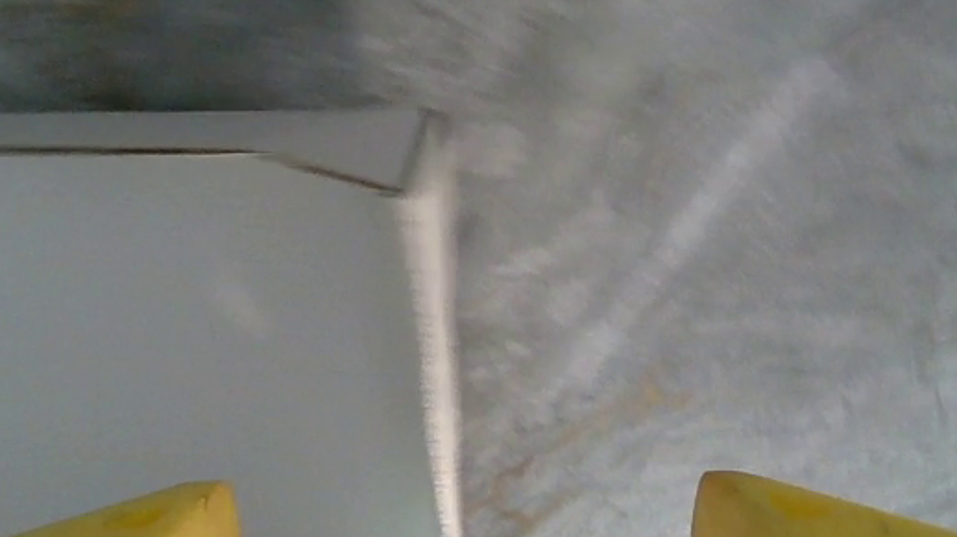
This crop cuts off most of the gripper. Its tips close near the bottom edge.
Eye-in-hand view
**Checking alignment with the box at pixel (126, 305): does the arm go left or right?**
left

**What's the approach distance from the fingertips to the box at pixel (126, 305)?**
6.7 cm

